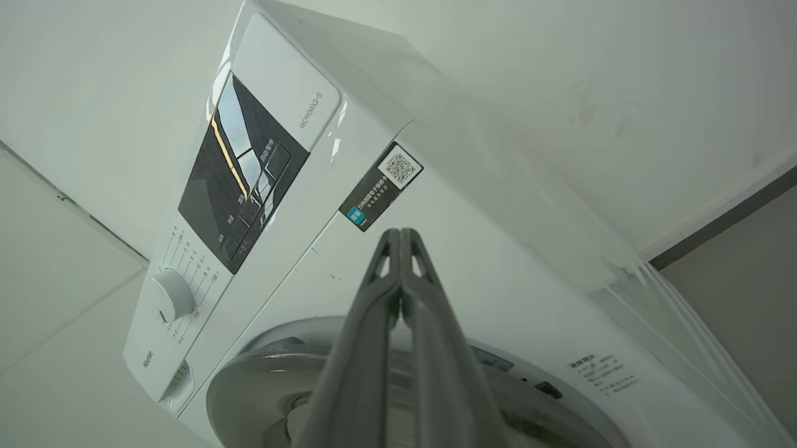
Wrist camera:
the QR code at x=400, y=168 grasp width: 2.1 centimetres
the control panel at x=243, y=180 distance from the white dial at x=171, y=295: 17.0 centimetres
lens-to-QR code at x=400, y=168 distance: 19.2 centimetres
nearest to cam (the white dial at x=171, y=295|the control panel at x=243, y=180): The control panel
